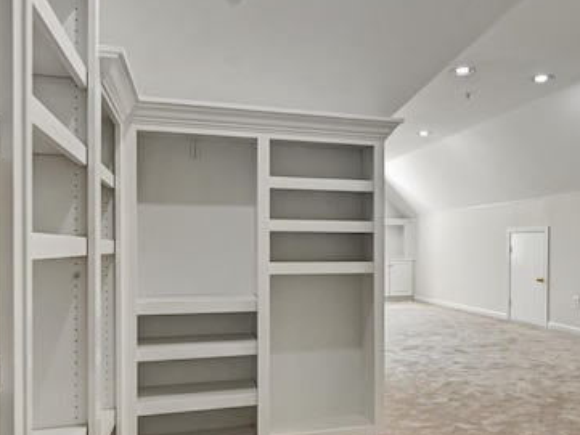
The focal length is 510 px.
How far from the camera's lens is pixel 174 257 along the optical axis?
9.33 ft

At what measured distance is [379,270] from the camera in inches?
108

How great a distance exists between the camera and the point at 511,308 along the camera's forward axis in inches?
286

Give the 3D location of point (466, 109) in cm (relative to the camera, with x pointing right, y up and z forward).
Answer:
(203, 123, 567)

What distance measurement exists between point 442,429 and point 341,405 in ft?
2.33

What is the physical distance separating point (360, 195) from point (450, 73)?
2.14 metres

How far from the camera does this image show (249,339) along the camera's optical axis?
2710 mm

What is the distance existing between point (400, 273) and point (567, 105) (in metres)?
6.08

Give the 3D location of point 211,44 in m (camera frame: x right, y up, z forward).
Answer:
(-0.46, 1.05, 3.27)

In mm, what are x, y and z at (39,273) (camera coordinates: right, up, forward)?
(-745, -176, 1663)

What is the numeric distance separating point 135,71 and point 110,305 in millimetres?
1741

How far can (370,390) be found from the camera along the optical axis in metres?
2.79

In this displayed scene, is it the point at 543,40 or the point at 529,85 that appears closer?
the point at 543,40

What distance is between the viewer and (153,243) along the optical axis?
2.83m

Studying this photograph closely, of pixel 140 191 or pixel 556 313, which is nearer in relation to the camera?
pixel 140 191

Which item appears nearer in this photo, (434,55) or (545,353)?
(434,55)

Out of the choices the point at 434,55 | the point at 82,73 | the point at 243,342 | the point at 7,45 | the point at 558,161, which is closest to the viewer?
the point at 7,45

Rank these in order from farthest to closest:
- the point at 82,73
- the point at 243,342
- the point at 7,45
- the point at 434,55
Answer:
the point at 434,55, the point at 243,342, the point at 82,73, the point at 7,45

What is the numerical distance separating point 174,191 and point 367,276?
45.4 inches

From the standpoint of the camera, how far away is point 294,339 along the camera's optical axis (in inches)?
114

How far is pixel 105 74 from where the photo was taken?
1969 millimetres

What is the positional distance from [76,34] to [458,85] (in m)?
3.93

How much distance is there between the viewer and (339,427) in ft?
8.87
